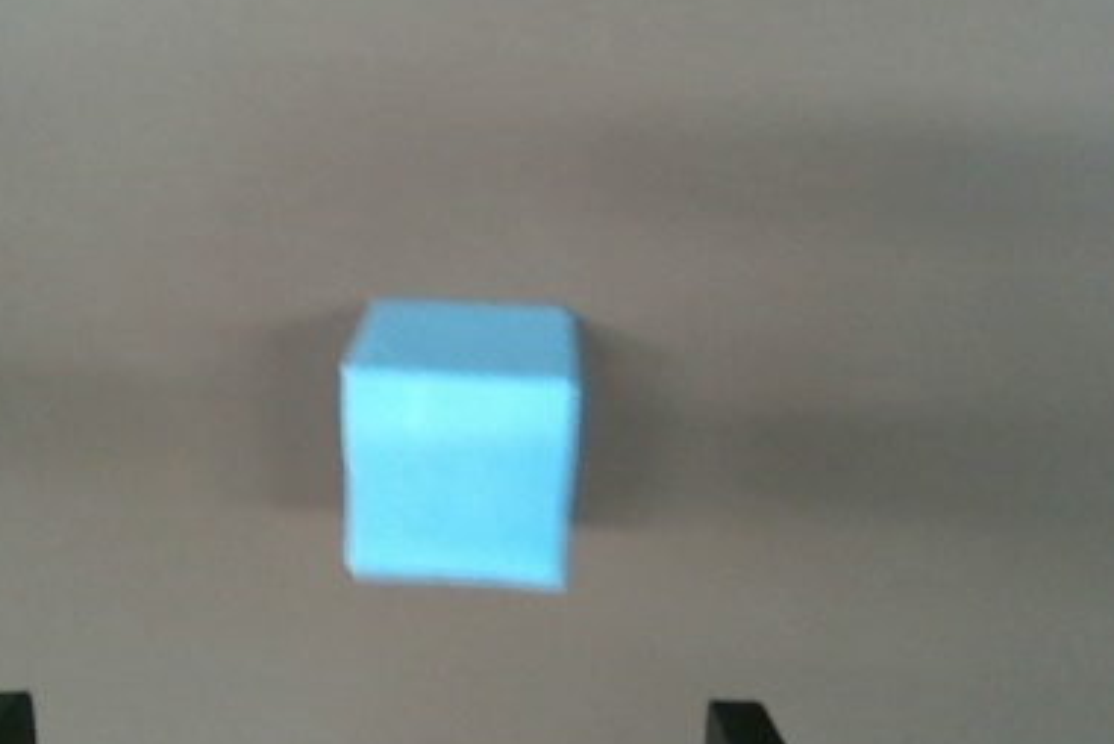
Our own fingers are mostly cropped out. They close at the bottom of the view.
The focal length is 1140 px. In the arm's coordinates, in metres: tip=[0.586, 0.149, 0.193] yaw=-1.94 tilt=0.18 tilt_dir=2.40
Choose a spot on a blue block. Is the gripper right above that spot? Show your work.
Blue block: at (460, 410)
Spot straight below the gripper: (445, 387)
Error right in the image ≈ 0.003 m
Error up in the image ≈ -0.006 m
Image right, in the arm's axes = (cos(yaw), sin(yaw)) = (cos(-1.94), sin(-1.94)) = (-0.361, -0.933)
Image up, in the arm's axes = (-sin(yaw), cos(yaw)) = (0.933, -0.361)
Move = error right × image right + error up × image up = 0.003 × (-0.361, -0.933) + (-0.006) × (0.933, -0.361) = (-0.007, -0.001) m
New position = tip + move = (0.586, 0.149) + (-0.007, -0.001) = (0.579, 0.148) m
Length of the move = √((-0.007)² + (-0.001)²) = 0.007 m
Lined up (within 0.02 m)? 0.007 < 0.02, so yes
